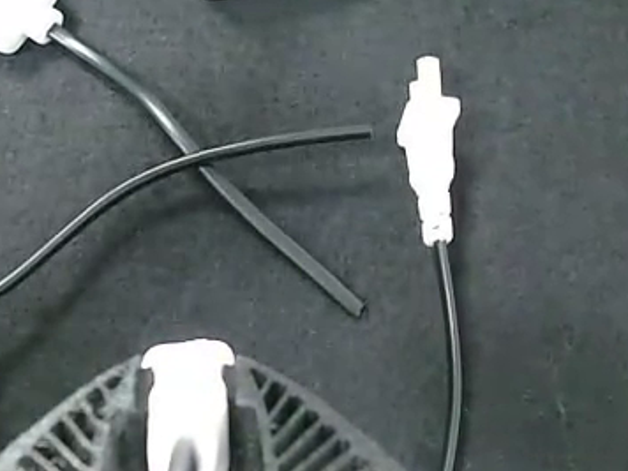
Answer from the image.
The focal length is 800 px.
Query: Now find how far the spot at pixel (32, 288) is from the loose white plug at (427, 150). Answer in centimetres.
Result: That's roughly 12.1 centimeters.
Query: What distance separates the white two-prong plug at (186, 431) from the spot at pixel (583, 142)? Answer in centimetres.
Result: 16.9 centimeters
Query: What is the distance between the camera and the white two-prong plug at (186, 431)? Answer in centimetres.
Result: 11.9 centimeters, roughly.
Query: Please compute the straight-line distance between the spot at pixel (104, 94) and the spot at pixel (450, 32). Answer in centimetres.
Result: approx 10.9 centimeters
